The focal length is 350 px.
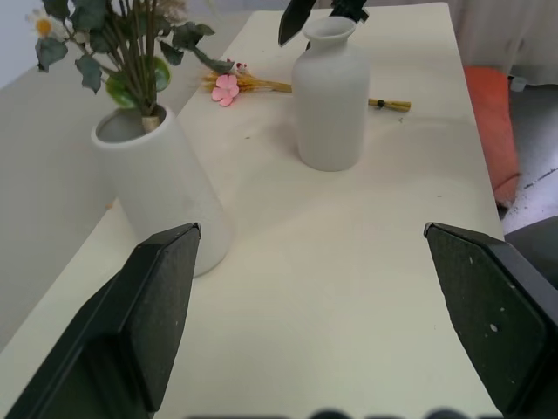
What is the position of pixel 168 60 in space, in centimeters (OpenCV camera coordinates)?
(-7.9, -10.8, 24.5)

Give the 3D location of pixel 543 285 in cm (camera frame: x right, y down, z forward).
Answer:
(5.1, 1.4, 6.5)

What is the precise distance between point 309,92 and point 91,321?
11.47 inches

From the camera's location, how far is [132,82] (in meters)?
0.22

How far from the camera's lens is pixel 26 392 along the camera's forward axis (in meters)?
0.05

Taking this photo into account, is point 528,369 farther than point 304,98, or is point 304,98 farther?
point 304,98

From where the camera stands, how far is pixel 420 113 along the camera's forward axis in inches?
16.68

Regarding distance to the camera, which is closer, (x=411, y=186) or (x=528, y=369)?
(x=528, y=369)

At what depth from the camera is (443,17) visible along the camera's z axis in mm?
606

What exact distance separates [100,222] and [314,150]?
237 millimetres

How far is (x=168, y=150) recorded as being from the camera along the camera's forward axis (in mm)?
227

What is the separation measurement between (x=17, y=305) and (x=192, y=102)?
332 mm

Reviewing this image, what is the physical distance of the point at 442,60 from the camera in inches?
19.86

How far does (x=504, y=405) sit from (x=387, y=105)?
416 millimetres

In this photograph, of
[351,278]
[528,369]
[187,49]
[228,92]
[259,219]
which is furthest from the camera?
[228,92]

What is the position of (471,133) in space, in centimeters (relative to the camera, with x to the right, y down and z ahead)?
(21.9, -8.8, 38.9)

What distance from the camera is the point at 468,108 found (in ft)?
1.38

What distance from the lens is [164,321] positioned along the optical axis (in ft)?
0.24

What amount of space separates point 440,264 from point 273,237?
0.23m

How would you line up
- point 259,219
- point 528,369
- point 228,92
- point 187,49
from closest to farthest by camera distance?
1. point 528,369
2. point 187,49
3. point 259,219
4. point 228,92

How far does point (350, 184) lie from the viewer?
1.177 ft
